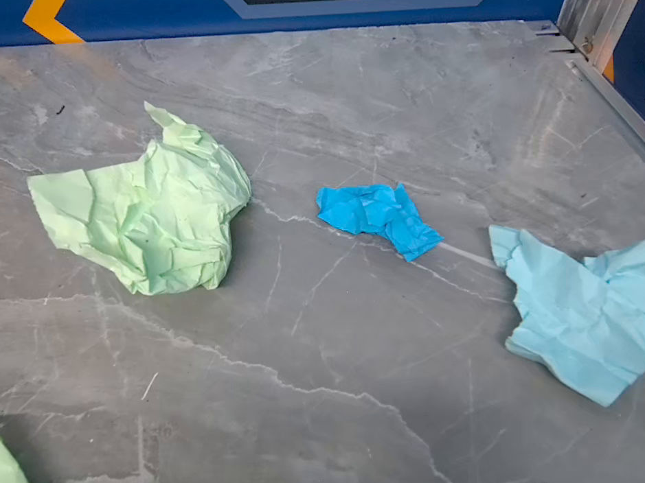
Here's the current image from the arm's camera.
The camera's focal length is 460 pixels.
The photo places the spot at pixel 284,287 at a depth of 221 mm.
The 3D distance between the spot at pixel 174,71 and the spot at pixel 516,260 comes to 271 mm.
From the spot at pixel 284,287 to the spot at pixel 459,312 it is 82 mm.
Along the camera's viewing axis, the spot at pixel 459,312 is 215 mm out.
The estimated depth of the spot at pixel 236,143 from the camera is 292 mm.
